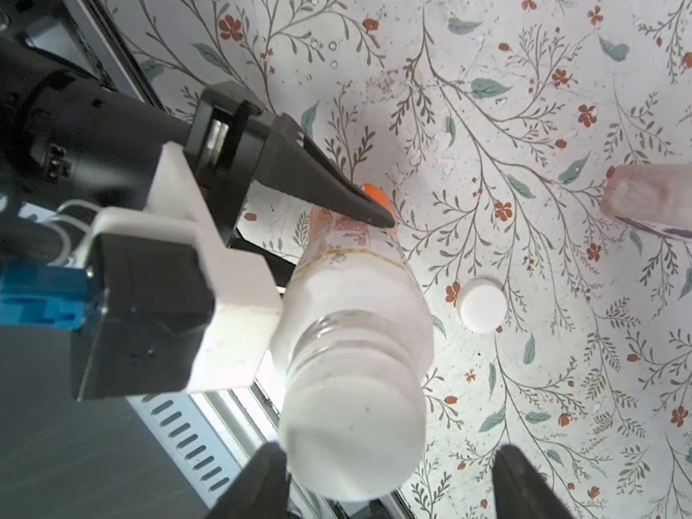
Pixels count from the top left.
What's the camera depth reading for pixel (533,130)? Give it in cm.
29.1 cm.
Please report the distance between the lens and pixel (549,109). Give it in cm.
28.8 cm.
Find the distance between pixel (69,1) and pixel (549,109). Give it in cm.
34.1 cm.
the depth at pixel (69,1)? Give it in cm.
27.3 cm.
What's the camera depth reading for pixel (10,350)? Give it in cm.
31.9 cm.
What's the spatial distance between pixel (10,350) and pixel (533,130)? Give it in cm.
42.0 cm.
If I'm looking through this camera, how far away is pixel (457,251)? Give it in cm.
30.9 cm.
